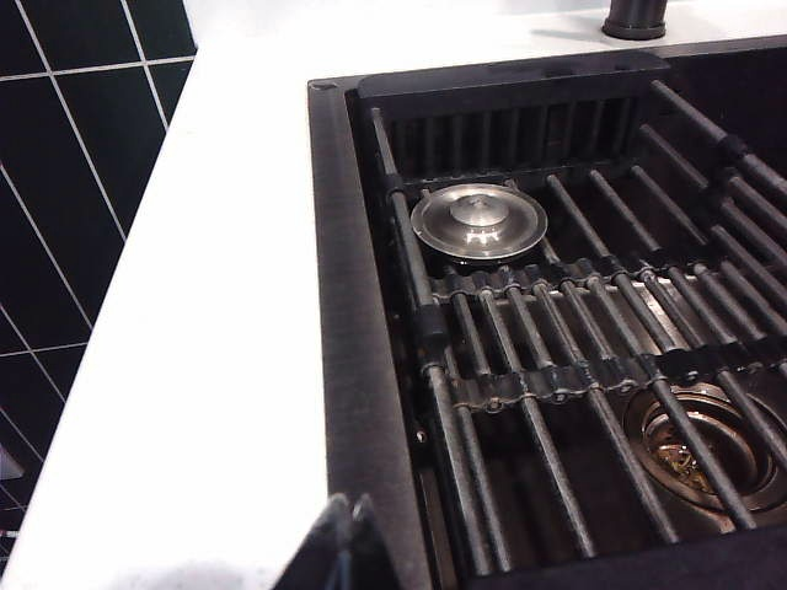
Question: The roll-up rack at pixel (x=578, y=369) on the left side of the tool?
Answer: No

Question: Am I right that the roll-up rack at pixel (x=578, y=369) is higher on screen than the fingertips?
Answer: Yes

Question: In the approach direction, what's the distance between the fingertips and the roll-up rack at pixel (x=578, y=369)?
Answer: 157 mm

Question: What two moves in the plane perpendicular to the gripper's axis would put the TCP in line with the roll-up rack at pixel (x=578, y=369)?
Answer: 93 mm right / 84 mm down

